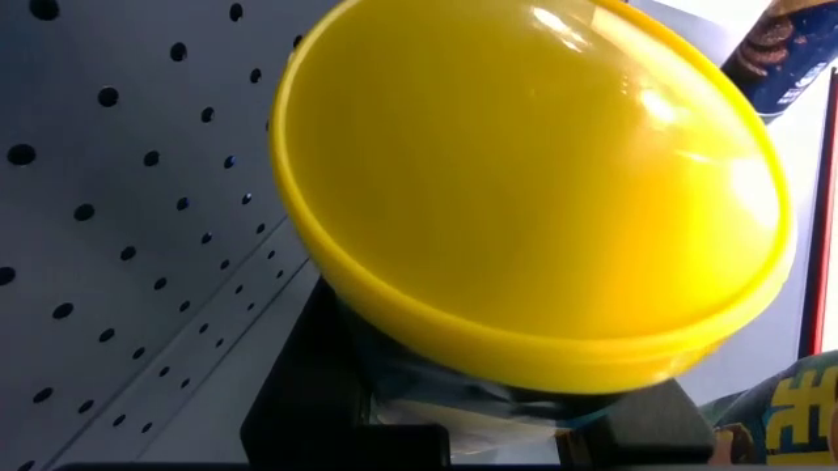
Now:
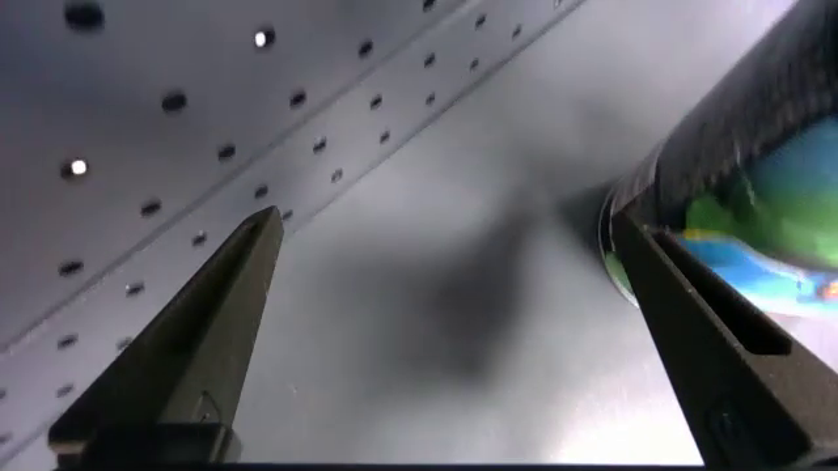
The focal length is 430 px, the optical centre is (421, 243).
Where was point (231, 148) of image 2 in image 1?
[29, 462]
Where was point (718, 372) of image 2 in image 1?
on the gripper
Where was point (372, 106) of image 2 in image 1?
[163, 371]
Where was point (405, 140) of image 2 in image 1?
[206, 374]
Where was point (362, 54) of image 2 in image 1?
[138, 353]
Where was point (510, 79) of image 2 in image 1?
[282, 304]
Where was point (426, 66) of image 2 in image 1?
[202, 329]
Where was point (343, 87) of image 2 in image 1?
[129, 376]
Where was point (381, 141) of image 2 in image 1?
[182, 386]
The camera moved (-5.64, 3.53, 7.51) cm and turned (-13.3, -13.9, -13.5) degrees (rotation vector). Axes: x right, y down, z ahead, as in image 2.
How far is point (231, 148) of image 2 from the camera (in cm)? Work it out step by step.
Same point in image 1: (29, 462)
Lens distortion: small
Without the rotation = (29, 462) rotated by (13.3, 13.9, 13.5) degrees = (183, 260)
Shift in y = 260 - 148 = 112 px
Pixels from centre = 260 - 243 = 17 px
Depth = (focal length · move down - pixels from centre · move ahead) / shift = (430 · 3.53 - 17 · 7.51) / 112 = (1517.9 - 127.67) / 112 = 1390.23 / 112 = 12.4 cm
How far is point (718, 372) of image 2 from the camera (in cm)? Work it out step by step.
Same point in image 1: it moves with the camera, so can't triangulate
Depth by eye ≈ 8.3 cm
